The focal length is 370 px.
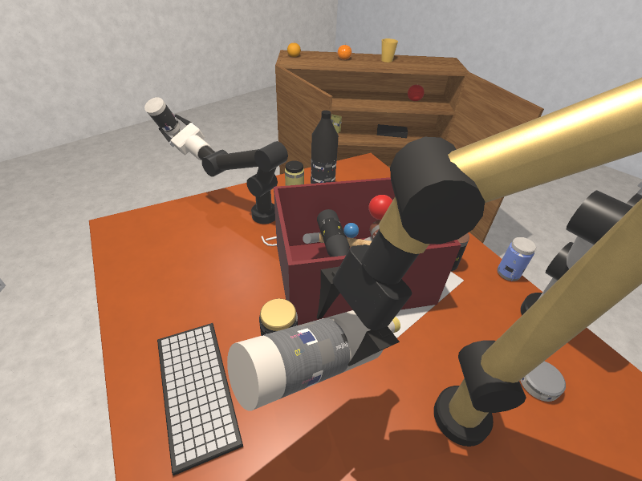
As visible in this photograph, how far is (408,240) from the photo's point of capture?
420 millimetres

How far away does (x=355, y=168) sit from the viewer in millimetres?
1500

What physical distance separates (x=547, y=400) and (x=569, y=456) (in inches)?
4.23

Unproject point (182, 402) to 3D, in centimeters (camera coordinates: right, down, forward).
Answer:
(-28.5, 33.3, 75.3)

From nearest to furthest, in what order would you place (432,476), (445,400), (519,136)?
(519,136), (432,476), (445,400)

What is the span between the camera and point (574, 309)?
0.480m

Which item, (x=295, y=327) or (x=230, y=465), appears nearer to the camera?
(x=295, y=327)

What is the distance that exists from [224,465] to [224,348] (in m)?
0.251

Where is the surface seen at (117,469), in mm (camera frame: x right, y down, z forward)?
(-375, 422, 674)

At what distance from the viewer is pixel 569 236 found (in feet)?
7.557

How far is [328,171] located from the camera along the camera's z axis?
1.246 metres

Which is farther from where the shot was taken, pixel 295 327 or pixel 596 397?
pixel 596 397

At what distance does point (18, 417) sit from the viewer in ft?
4.530

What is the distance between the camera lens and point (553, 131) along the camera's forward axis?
34.3cm

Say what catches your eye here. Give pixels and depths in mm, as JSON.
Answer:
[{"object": "keyboard", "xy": [197, 399], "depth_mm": 760}, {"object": "bottle", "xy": [324, 151], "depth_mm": 1190}, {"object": "can", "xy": [544, 382], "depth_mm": 796}]

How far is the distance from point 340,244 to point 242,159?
1.368ft

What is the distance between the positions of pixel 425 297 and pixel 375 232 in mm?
216

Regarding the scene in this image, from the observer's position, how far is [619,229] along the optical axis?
1.405 feet
